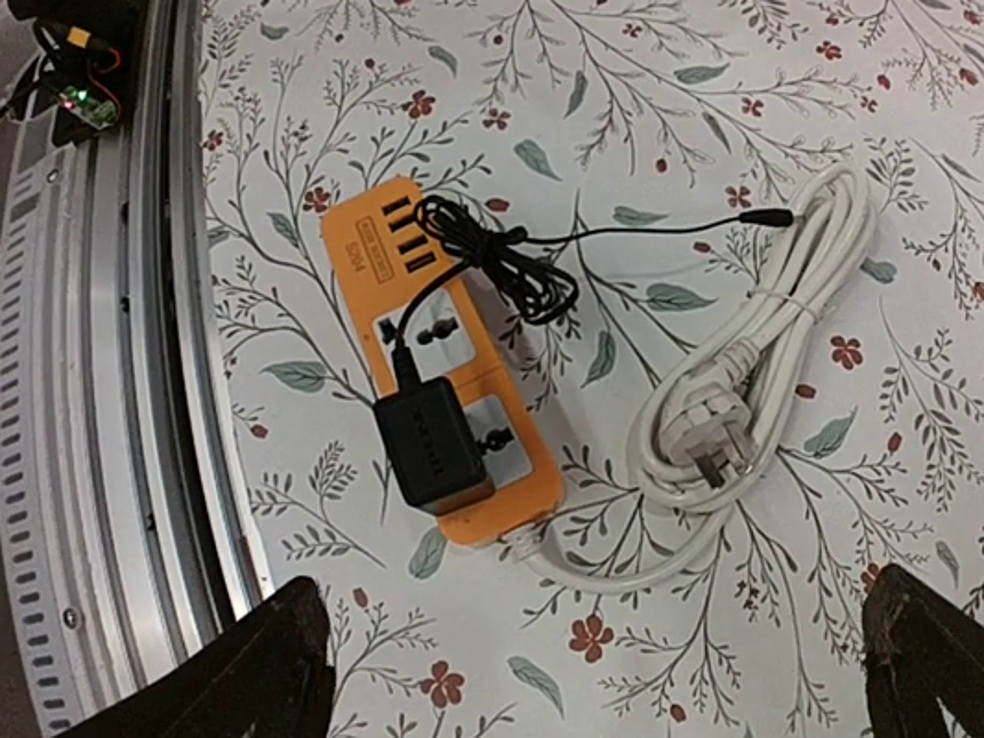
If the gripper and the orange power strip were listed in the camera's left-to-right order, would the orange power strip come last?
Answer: no
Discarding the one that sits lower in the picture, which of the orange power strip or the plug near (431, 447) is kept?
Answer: the orange power strip
